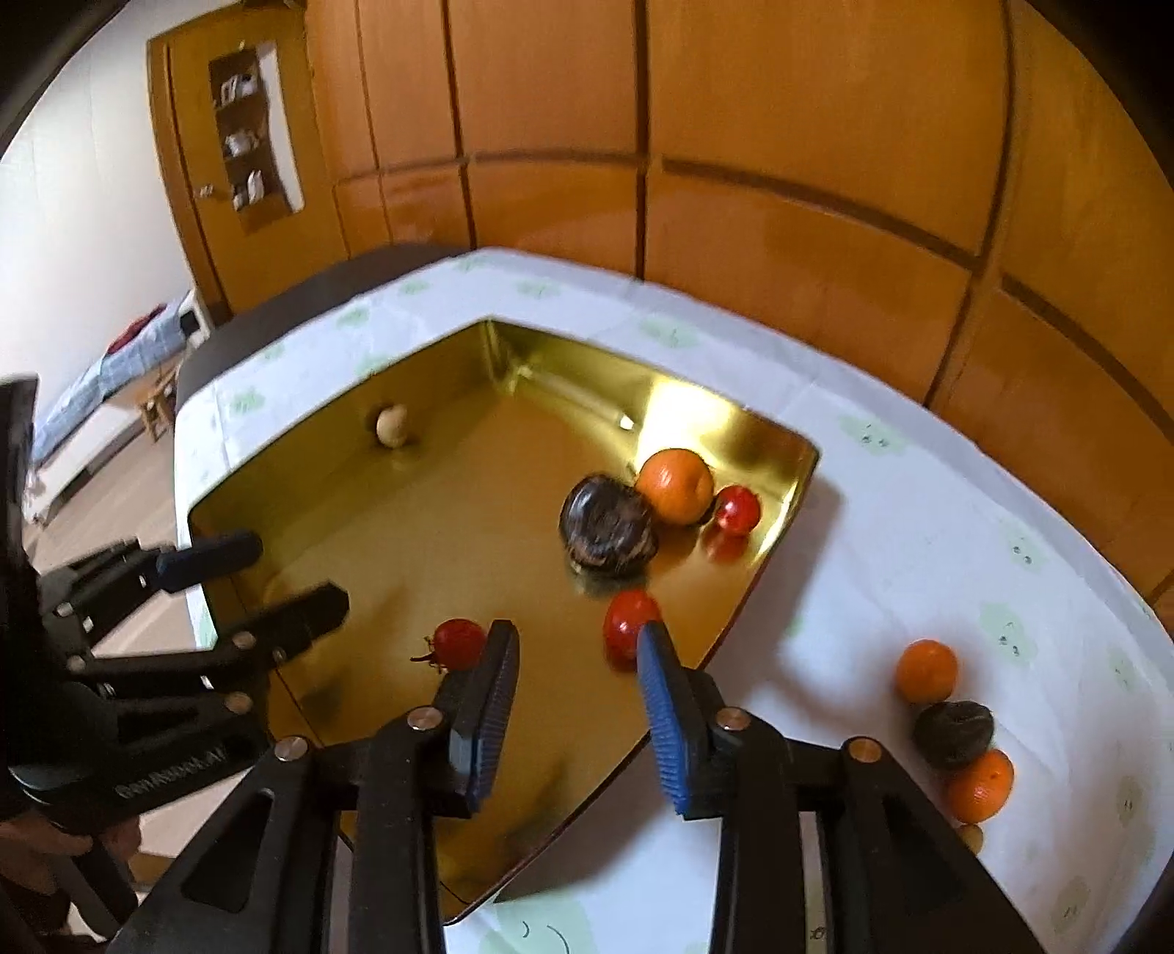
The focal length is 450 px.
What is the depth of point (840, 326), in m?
0.372
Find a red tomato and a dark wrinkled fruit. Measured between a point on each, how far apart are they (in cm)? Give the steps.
Red tomato: at (739, 511), depth ≈ 23.1 cm
Dark wrinkled fruit: at (605, 521), depth ≈ 21.6 cm
Gap across the image ≈ 7.3 cm
Depth gap = 23.1 - 21.6 = 1.5 cm
Straight-line distance = sqrt(gap across the image^2 + depth gap^2) = sqrt(7.3^2 + 1.5^2) = 7.5 cm
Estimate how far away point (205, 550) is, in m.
0.144
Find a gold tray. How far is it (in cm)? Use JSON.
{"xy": [430, 531], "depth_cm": 25.8}
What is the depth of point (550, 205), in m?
0.540
